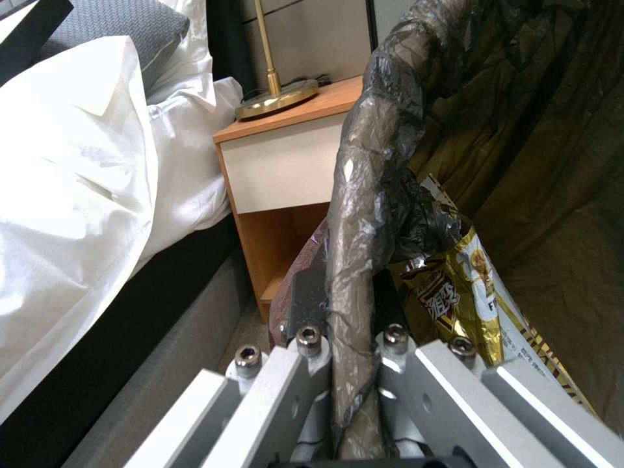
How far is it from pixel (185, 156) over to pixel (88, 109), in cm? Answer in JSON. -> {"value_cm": 26.1}
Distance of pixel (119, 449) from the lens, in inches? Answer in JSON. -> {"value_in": 23.2}
